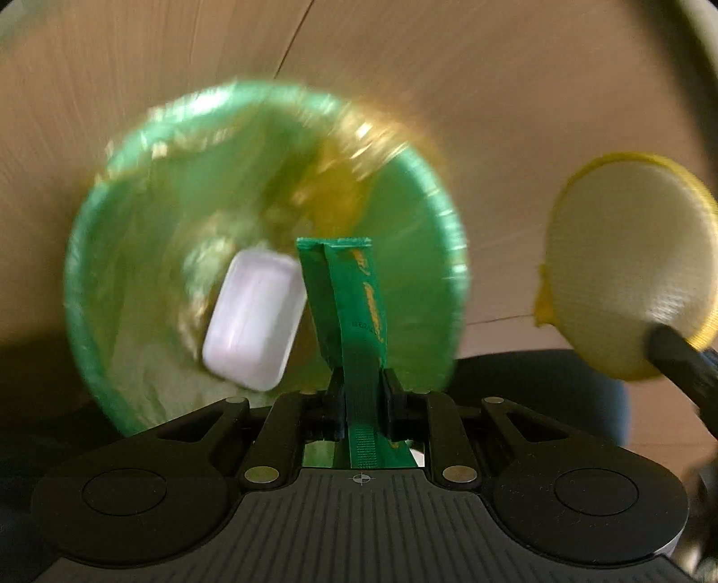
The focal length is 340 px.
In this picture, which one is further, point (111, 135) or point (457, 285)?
point (457, 285)

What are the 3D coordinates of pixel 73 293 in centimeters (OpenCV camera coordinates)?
(-17.3, -0.1, 14.8)

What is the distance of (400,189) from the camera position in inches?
10.68

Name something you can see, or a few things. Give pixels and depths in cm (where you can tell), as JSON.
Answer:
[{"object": "wooden floor", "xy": [449, 90], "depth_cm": 20.4}, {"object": "green bag", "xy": [134, 251]}, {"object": "white plastic container", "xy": [253, 325]}, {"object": "green wrapper strip", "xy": [354, 310]}]

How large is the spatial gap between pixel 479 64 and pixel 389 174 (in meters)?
0.118

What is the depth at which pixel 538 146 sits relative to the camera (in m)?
0.214

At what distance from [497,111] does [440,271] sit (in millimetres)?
145

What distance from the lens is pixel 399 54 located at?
189 mm

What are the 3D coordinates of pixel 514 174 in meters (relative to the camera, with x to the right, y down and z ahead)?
(0.131, -0.103, 0.250)

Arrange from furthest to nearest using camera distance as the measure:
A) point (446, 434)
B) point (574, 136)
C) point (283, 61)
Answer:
point (283, 61) → point (574, 136) → point (446, 434)

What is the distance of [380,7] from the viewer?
0.158 meters

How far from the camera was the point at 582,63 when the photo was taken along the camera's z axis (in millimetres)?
136

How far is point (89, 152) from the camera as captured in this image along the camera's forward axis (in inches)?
5.84

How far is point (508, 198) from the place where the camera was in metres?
0.280

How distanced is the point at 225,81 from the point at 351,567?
0.308 meters

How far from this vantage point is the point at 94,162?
0.502 ft

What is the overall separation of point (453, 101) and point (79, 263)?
27.8cm

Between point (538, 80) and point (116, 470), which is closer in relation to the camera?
point (116, 470)
